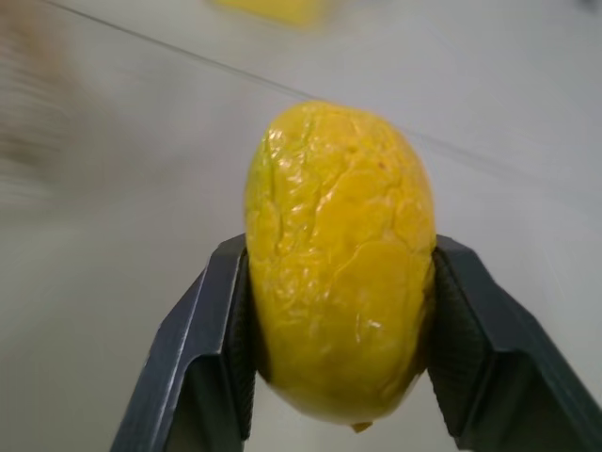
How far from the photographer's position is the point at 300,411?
0.070m

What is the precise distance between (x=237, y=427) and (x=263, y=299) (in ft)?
0.075

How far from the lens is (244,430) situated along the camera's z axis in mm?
66

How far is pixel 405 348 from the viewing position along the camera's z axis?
0.065m

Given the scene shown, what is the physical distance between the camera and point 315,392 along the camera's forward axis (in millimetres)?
65

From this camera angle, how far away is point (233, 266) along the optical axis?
2.83 inches

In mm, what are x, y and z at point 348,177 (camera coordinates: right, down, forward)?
(10, -9, 69)

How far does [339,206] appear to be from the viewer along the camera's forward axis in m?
0.067

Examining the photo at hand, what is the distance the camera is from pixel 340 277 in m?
0.062

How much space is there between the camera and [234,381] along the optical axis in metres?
0.060

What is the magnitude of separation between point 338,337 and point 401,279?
1.5 cm

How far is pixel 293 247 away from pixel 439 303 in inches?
1.21

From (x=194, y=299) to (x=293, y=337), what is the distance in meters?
0.019

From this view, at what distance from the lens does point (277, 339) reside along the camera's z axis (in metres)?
0.065

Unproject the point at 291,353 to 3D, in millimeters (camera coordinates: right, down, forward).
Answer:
(-1, 22, 64)

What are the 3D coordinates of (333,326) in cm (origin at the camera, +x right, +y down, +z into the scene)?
(0.6, 1.7, 6.2)

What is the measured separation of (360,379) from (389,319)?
0.011 meters
